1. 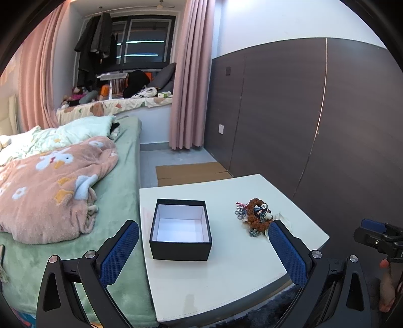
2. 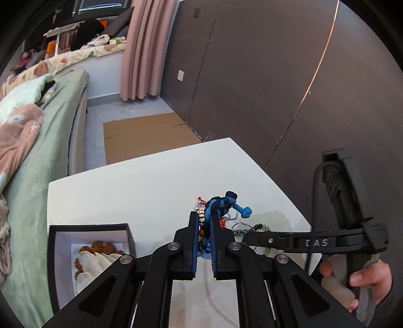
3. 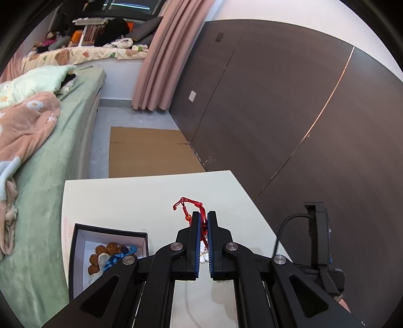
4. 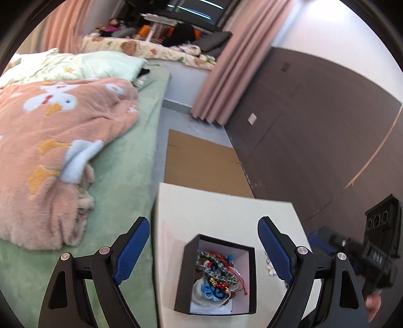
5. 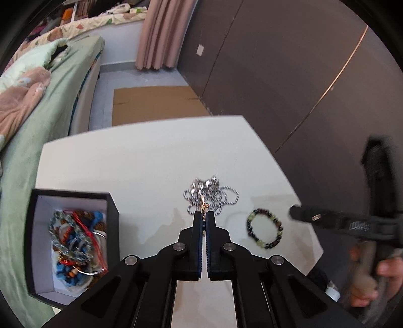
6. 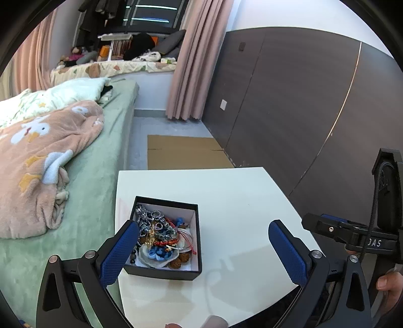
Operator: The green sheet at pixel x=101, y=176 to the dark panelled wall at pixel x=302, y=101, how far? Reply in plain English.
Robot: Somewhere around 36.3 inches.
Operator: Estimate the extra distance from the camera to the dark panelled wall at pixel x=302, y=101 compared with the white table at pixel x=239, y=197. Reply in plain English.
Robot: About 9.9 inches.
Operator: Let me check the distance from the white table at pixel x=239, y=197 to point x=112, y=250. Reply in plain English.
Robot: Roughly 13.4 inches.
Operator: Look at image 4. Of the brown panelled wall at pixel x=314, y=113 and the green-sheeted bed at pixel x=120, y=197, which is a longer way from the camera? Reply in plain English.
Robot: My answer is the brown panelled wall.
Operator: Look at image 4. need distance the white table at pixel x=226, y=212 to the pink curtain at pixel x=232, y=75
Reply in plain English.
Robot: Roughly 55.5 inches in a straight line.
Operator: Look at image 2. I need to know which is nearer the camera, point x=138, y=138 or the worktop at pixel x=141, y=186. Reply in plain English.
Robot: The worktop at pixel x=141, y=186 is closer.
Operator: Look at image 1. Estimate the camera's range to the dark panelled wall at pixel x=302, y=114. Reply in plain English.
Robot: Approximately 26.3 inches.
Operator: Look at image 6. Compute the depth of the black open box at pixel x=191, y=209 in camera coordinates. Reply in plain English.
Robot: The camera is 10.1 inches from the black open box at pixel x=191, y=209.
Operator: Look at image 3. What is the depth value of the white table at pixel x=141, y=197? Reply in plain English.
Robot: 11.4 inches or so.
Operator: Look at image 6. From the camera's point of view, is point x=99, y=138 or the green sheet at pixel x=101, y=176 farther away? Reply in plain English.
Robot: Point x=99, y=138 is farther.
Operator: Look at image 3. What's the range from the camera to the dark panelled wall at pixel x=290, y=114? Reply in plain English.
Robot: It's about 23.8 inches away.
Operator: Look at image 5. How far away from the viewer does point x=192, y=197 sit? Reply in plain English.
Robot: About 8.2 inches.
